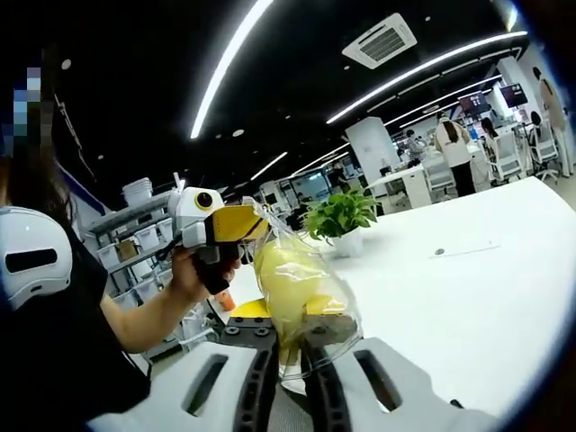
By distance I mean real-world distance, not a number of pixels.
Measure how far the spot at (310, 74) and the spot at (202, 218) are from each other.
301cm
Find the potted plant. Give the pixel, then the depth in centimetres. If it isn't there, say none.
(340, 218), 79cm
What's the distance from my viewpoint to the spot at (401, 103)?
445cm
